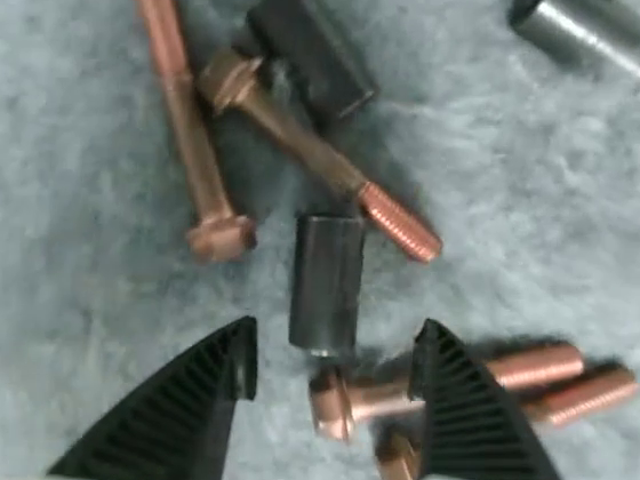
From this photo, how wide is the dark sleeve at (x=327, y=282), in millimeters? 17 millimeters.
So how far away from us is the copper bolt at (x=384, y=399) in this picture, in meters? 0.135 meters.
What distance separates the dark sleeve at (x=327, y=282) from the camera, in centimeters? 12.6 centimeters.
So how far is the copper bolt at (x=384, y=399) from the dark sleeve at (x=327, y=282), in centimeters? 3.6 centimeters.
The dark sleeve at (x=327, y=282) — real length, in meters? 0.036 meters.
